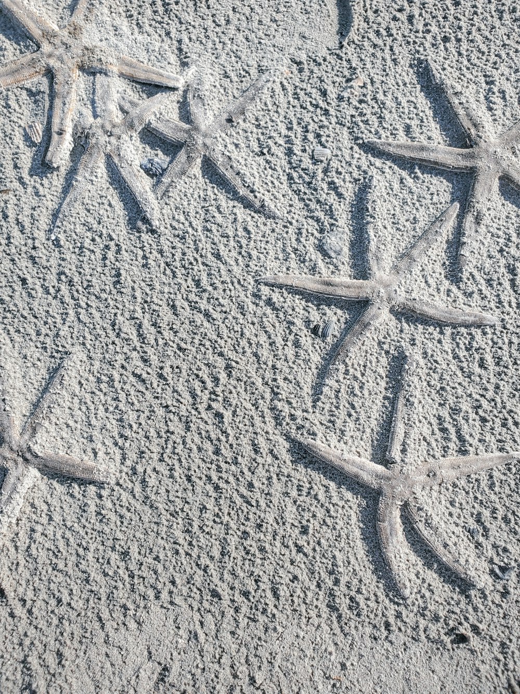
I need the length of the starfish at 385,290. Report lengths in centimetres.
It measures roughly 14.5 centimetres.
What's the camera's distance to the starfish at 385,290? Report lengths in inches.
15.3 inches from the camera.
